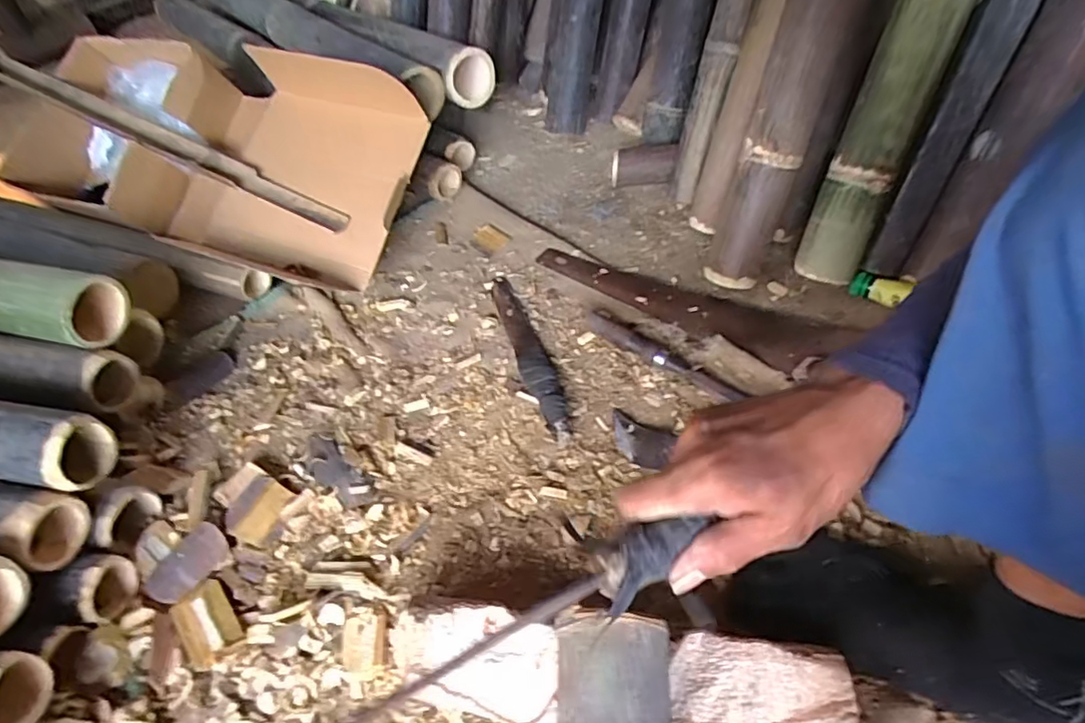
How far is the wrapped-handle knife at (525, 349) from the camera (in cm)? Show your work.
Edges: (500, 276), (565, 440)
Physical span parallel to the image plane ≈ 21.1 cm
Span in the image = √((565 - 500)² + (440 - 276)²) = 176 px
Focal length ≈ 580 px
Depth = focal length × physical span / span in the image = 580 × 21.1 / 176 = 69.5 cm
